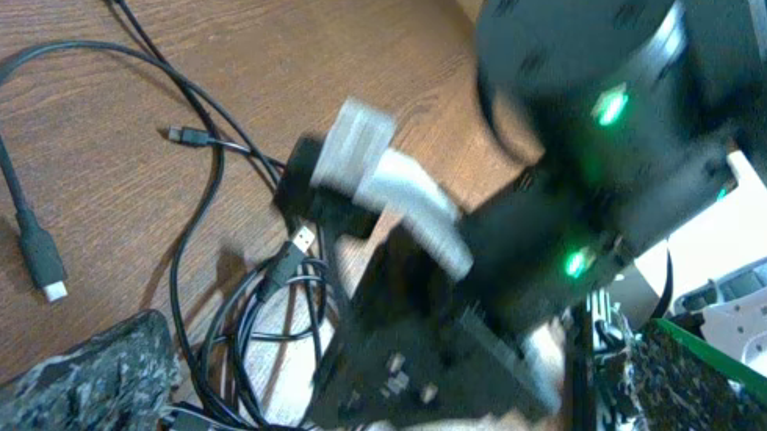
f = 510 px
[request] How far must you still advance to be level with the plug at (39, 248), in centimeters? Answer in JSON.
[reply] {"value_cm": 11.1}
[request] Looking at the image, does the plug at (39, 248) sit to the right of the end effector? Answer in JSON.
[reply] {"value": false}
